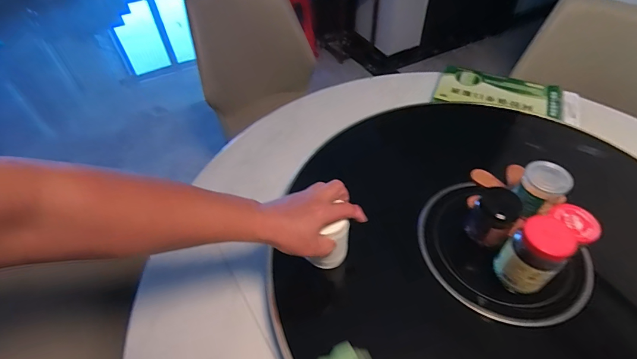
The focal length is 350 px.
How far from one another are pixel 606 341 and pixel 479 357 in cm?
57.8

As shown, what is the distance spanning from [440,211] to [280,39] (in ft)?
4.050

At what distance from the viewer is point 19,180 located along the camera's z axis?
0.280 meters

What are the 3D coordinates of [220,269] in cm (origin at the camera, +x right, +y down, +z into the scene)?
(-18.9, 17.3, 67.1)

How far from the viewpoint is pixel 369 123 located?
2.767 feet

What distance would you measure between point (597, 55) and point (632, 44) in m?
0.092

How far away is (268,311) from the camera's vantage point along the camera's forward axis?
66.1 centimetres

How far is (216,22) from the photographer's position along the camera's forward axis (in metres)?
1.582

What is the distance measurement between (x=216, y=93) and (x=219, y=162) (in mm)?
1291

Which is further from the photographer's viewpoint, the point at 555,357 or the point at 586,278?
the point at 555,357

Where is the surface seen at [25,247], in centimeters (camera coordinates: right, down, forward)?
(-24.6, 5.7, 29.3)

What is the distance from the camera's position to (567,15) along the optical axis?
4.000ft

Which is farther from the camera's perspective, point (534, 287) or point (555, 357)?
point (555, 357)

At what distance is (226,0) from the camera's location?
56.27 inches

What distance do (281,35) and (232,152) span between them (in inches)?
37.22

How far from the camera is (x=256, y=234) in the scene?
43.9 centimetres

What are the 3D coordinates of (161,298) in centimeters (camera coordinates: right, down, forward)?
(-28.1, 21.4, 62.6)

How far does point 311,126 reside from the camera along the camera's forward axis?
90.4cm

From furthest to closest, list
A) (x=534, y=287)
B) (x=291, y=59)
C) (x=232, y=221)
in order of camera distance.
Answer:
1. (x=291, y=59)
2. (x=534, y=287)
3. (x=232, y=221)

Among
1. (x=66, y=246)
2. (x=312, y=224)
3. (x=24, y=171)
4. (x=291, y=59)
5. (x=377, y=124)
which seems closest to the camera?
(x=24, y=171)

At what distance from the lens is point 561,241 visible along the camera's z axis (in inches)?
18.40

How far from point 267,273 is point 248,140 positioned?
0.340m

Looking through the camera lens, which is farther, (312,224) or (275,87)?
(275,87)
